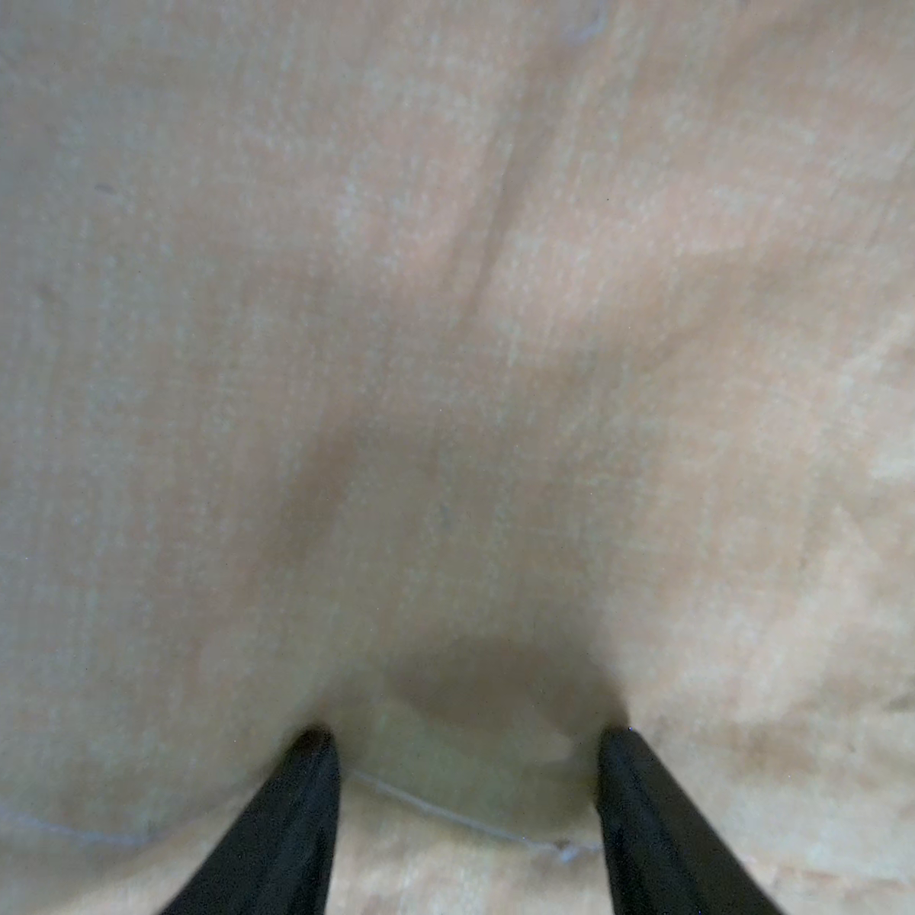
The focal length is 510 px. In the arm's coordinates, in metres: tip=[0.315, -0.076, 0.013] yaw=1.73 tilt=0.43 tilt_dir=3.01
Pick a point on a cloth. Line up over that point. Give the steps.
Cloth: at (463, 379)
Spot straight below the gripper: (471, 748)
Offset right in the image: about -0.001 m
Offset up in the image: about 0.064 m
Image right, in the arm's axes = (cos(yaw), sin(yaw)) = (cos(1.73), sin(1.73)) = (-0.159, 0.987)
Image up, in the arm's axes = (-sin(yaw), cos(yaw)) = (-0.987, -0.159)
Move = offset right * image right + offset up * image up = -0.001 * (-0.159, 0.987) + 0.064 * (-0.987, -0.159) = (-0.063, -0.011) m
New position = tip + move = (0.315, -0.076) + (-0.063, -0.011) = (0.252, -0.087) m
Distance to move = sqrt((-0.063)^2 + (-0.011)^2) = 0.064 m
Lined up already (within 0.02 m)? 0.064 >= 0.02, so no
